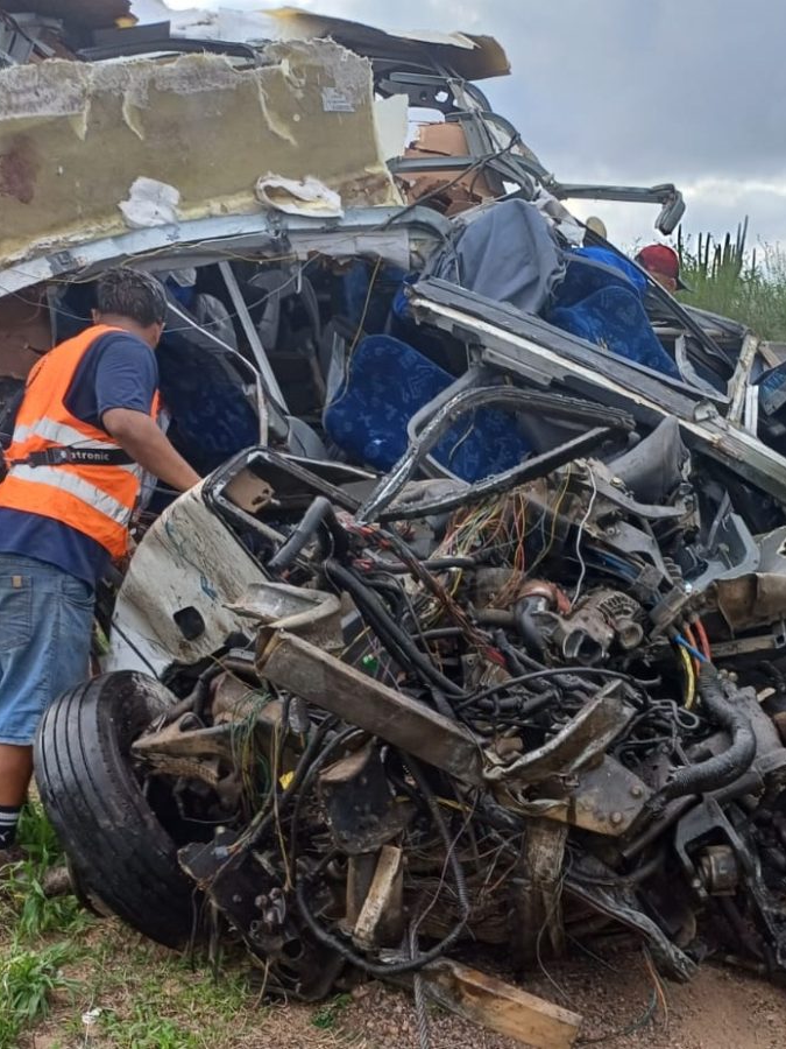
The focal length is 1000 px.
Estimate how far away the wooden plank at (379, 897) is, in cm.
215.4
